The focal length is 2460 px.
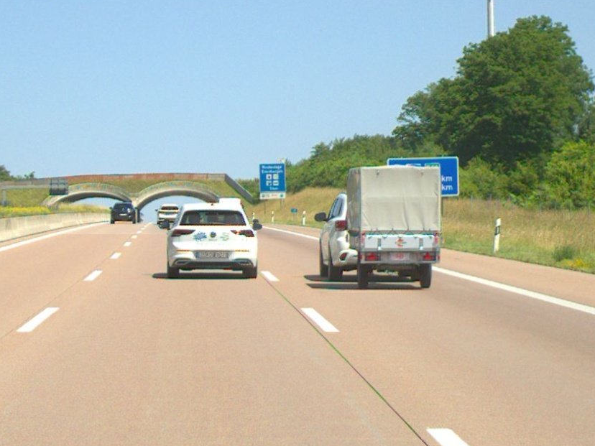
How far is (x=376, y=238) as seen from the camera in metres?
42.1

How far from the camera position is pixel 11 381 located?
1968 cm

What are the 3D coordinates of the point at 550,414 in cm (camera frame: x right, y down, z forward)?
(175, 132, 1708)

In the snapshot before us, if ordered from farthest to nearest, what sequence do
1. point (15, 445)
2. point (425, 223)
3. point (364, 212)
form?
point (364, 212) → point (425, 223) → point (15, 445)

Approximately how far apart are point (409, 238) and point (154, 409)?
75.4 ft

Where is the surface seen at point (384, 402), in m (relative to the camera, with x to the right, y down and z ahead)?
(0.64, 1.30, 18.02)

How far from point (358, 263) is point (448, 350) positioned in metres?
20.7

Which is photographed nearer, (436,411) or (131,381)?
(436,411)

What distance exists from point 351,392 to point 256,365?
10.3 ft

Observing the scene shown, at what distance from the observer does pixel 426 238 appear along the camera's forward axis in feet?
131

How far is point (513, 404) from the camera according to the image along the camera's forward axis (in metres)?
17.8

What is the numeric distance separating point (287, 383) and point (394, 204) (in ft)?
67.5

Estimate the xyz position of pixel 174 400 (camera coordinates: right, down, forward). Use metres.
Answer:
(-0.90, 1.29, 18.01)

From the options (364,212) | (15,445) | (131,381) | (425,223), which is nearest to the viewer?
(15,445)

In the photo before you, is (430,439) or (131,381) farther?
(131,381)

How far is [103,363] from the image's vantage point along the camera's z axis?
21867mm

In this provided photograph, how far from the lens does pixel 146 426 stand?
15920 millimetres

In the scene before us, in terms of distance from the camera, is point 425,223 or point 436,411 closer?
point 436,411

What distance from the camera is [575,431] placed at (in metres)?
15.9

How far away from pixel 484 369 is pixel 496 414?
432cm

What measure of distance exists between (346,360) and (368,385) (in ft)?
9.71

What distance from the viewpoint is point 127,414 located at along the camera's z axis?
55.2ft

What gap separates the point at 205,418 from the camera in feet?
54.3
